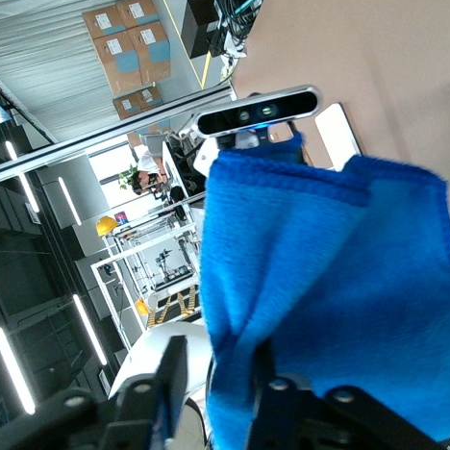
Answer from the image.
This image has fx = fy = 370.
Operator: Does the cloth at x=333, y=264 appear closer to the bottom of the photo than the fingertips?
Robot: No.
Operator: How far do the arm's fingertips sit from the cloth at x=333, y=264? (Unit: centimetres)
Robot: About 6.4 centimetres.
